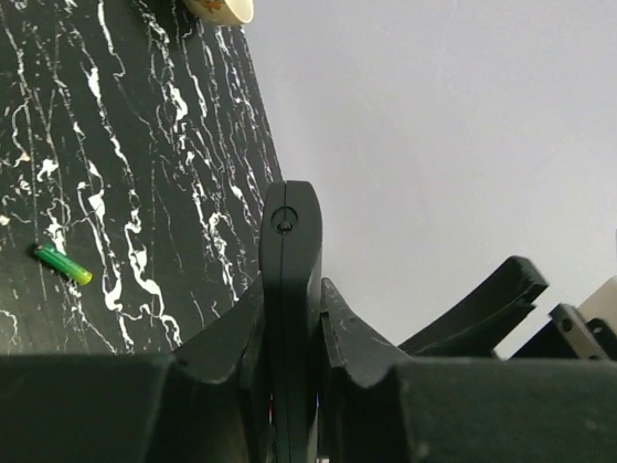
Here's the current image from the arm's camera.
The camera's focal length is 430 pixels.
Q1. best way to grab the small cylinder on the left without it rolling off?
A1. Close the fingers evenly on both sides of its middle, across its long axis, and lift straight up.

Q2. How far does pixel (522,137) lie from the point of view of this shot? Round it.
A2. 0.69 meters, roughly.

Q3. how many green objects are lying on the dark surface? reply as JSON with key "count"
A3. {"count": 1}

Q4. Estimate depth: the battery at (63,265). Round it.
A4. Its depth is about 0.29 meters.

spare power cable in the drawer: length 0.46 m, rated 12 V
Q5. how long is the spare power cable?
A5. The spare power cable is 0.46 m long.

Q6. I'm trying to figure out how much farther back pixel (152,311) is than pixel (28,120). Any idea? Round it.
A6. 0.08 meters farther.

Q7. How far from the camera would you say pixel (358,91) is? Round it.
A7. Roughly 0.74 meters from the viewpoint.

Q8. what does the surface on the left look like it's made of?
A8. It looks like black marble, or a marble-patterned laminate, with white veins.

